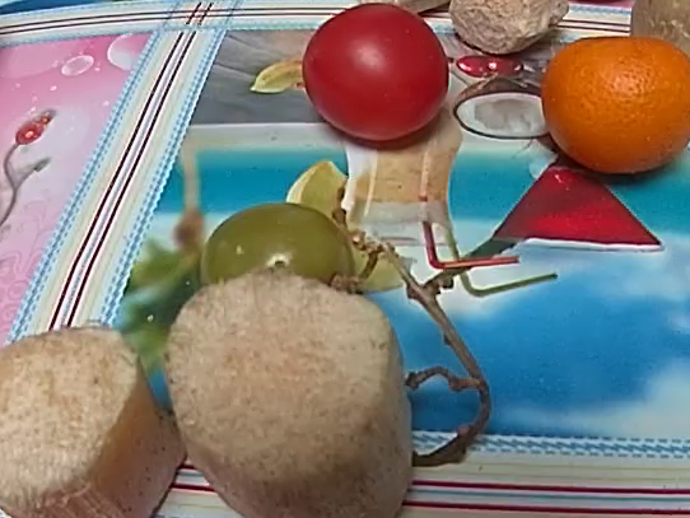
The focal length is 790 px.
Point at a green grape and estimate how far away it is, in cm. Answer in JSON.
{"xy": [269, 234], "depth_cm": 12.5}
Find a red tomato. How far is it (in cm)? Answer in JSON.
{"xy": [376, 74], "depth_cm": 15.6}
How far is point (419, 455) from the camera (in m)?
0.13
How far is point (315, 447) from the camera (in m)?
0.10
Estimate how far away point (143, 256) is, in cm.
15.5
